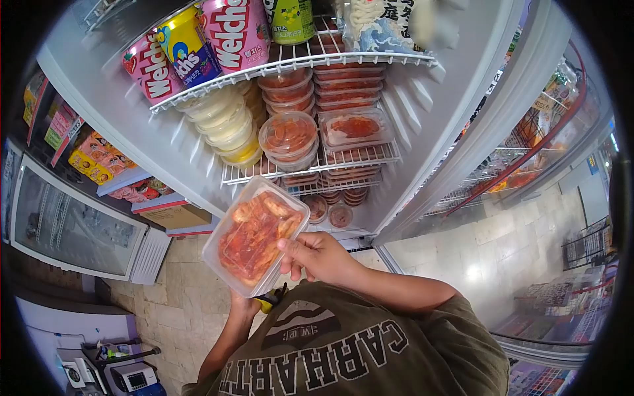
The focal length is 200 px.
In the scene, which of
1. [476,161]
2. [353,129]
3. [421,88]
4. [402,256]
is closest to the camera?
[476,161]

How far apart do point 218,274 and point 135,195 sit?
109.1 cm

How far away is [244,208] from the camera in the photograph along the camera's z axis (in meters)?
0.32

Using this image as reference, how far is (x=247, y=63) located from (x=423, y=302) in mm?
418

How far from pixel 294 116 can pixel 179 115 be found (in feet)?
0.78

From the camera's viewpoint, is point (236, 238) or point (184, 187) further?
point (184, 187)

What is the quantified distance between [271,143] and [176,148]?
191 millimetres

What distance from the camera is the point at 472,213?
1.32 m

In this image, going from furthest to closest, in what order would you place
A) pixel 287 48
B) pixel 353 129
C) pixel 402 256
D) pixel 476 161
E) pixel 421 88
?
pixel 402 256
pixel 353 129
pixel 287 48
pixel 421 88
pixel 476 161

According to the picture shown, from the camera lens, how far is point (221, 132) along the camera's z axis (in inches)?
14.24

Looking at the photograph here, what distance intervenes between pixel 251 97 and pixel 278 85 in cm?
13.2

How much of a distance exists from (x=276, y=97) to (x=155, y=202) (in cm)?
107.1

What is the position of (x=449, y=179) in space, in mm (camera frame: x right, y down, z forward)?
(218, -37, 276)

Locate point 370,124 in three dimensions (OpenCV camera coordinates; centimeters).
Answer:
(13.7, -19.2, 46.3)

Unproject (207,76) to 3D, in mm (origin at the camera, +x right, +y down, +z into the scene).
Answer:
(-143, -166, 204)

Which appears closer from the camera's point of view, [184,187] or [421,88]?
[421,88]

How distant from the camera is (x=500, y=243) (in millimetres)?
1191

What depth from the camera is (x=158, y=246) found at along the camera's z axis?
130.3 centimetres

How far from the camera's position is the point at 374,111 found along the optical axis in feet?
1.54

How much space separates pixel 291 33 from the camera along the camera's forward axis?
0.21 metres

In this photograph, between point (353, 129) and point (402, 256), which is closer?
point (353, 129)

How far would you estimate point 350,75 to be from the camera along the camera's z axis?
39.7cm

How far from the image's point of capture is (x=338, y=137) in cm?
46.0
